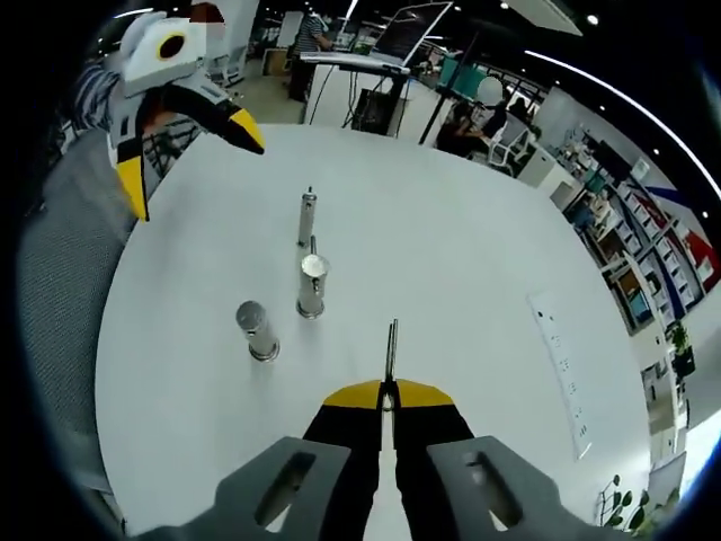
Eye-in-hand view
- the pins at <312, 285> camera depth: 0.16 meters
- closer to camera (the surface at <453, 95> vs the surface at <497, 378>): the surface at <497, 378>
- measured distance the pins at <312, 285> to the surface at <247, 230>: 0.14 meters
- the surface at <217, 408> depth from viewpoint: 0.13 meters
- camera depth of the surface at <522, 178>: 2.71 meters
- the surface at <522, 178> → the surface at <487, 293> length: 3.40 meters
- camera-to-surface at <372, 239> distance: 0.28 meters
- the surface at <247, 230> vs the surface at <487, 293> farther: the surface at <487, 293>
